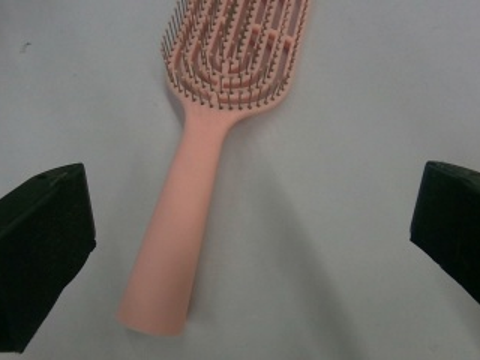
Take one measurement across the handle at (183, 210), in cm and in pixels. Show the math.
Real size ≈ 10.6 cm
Endpoints: (147, 332), (214, 109)
Size in pixels = √((214 − 147)² + (332 − 109)²) = 233 px
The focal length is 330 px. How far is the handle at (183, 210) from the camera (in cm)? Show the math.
Depth = focal length × real size / size in pixels = 330 × 10.6 / 233 = 15.0 cm
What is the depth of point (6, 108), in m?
0.188
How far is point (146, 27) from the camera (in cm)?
19.9
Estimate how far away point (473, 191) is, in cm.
7.2
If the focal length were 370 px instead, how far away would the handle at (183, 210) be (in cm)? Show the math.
Depth = focal length × real size / size in pixels = 370 × 10.6 / 233 = 16.8 cm
